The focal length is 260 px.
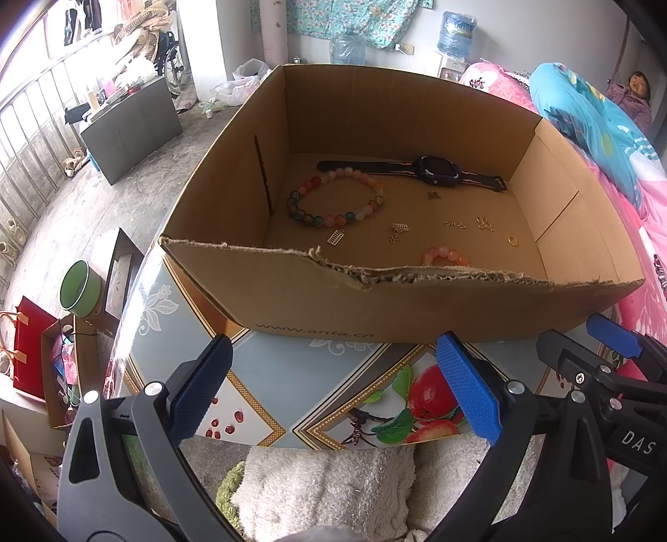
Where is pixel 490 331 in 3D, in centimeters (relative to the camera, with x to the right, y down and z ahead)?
(10.3, 4.4, 14.4)

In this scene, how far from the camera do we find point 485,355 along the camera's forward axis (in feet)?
0.56

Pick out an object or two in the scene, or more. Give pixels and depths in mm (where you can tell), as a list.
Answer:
- gold ring (513, 241)
- red bag (27, 346)
- grey cabinet (129, 121)
- dark watch (438, 172): 255 mm
- green bowl (79, 288)
- open cardboard box (317, 304): 115 mm

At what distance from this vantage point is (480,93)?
0.627 feet

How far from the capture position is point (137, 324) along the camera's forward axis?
0.554 ft

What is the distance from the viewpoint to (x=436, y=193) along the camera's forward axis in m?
0.26

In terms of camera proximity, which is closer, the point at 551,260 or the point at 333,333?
the point at 333,333

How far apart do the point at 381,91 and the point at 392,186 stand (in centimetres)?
10.4

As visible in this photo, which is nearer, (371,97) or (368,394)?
(368,394)

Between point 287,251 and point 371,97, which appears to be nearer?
point 287,251

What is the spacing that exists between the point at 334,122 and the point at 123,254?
2.821 feet

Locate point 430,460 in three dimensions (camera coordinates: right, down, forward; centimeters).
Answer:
(9.3, 19.0, 18.4)

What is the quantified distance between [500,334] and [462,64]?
2129mm

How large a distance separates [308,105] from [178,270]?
0.21 m

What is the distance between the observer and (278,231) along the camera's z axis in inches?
8.79

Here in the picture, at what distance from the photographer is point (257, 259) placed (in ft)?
0.27

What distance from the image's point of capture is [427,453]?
189mm

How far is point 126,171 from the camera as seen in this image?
101.7 centimetres
